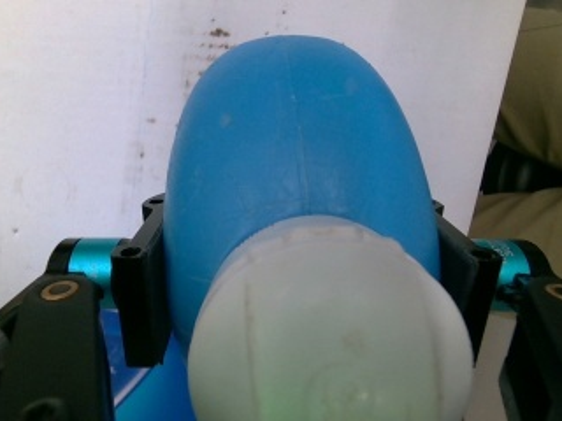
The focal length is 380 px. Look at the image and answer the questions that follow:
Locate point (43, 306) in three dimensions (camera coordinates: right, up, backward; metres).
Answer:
(-0.043, -0.017, -0.066)

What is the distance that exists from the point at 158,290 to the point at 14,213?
1.140 feet

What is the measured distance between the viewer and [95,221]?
34.6cm

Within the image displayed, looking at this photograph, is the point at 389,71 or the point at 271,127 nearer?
the point at 271,127

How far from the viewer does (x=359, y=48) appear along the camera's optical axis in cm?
32.0

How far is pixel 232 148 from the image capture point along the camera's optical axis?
8.3cm

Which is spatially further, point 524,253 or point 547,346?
point 524,253

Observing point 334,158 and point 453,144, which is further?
point 453,144

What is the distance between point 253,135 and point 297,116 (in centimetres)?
1.1

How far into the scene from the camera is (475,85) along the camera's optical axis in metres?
0.322

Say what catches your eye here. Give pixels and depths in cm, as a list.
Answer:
- white cap (332, 328): 5.5 cm

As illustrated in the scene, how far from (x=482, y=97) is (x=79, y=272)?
13.26 inches

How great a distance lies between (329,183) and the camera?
8.0cm

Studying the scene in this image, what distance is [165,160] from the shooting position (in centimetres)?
33.7

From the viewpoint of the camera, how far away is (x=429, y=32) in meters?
0.317

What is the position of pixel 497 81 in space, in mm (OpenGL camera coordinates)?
(176, 105, -321)

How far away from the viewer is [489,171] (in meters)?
0.573

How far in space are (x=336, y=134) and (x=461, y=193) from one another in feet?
0.942
